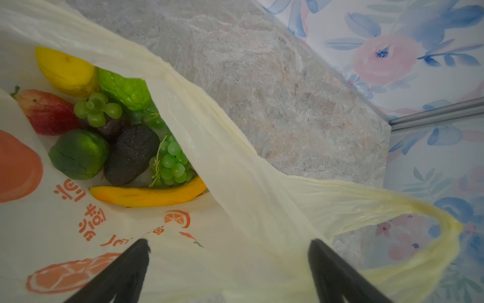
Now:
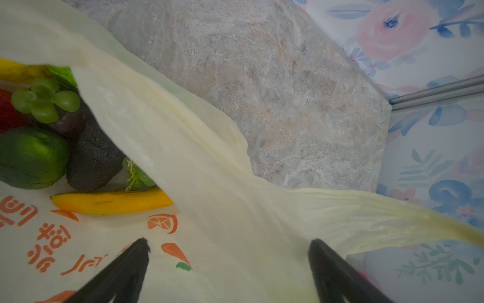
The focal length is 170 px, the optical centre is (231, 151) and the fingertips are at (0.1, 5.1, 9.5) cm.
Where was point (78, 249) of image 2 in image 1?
[111, 230]
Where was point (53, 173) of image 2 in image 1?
[96, 167]
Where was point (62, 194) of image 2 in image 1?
[98, 186]
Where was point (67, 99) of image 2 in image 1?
[113, 109]
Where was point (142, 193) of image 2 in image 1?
[162, 190]
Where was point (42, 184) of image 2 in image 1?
[87, 175]
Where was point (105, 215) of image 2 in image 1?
[129, 208]
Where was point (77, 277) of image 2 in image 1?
[112, 249]
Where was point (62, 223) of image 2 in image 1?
[100, 207]
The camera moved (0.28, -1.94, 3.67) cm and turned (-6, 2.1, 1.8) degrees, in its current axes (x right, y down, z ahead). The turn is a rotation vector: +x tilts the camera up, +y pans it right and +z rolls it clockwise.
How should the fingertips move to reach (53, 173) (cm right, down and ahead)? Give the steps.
In image 1: (96, 167)
Lens distortion: small
With the camera's turn undone = (96, 167) rotated by (6, -2.1, -1.8) degrees = (87, 154)
Shift in x = 87 - 53 = 34 px
Pixels from centre = 87 - 231 = -144 px
Depth = (focal length · move right - pixels from centre · move ahead) / shift = (170 · 0.28 - (-144) · 3.67) / 34 = (47.6 - (-528.48)) / 34 = 576.08 / 34 = 16.9 cm
Right of the camera = (x - centre x) · depth / focal length = (53 - 231) · 16.9 / 170 = -17.7 cm
Down from the camera = (y - centre y) · depth / focal length = (173 - 151) · 16.9 / 170 = 2.2 cm
Offset = (right, down, depth) - fingertips = (-17.7, 2.2, 16.9) - (0.1, 5.1, 9.5) = (-17.8, -2.9, 7.4) cm
Between the fingers? no
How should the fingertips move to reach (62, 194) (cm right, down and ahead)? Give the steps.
In image 1: (98, 186)
Lens distortion: small
With the camera's turn undone = (98, 186) rotated by (6, -2.1, -1.8) degrees = (91, 173)
Shift in x = 91 - 62 = 29 px
Pixels from centre = 91 - 231 = -140 px
Depth = (focal length · move right - pixels from centre · move ahead) / shift = (170 · 0.28 - (-140) · 3.67) / 29 = (47.6 - (-513.8)) / 29 = 561.4 / 29 = 19.4 cm
Right of the camera ≈ -19.4 cm
Down from the camera ≈ 4.6 cm
Offset = (right, down, depth) - fingertips = (-19.4, 4.6, 19.4) - (0.1, 5.1, 9.5) = (-19.5, -0.5, 9.9) cm
Between the fingers? no
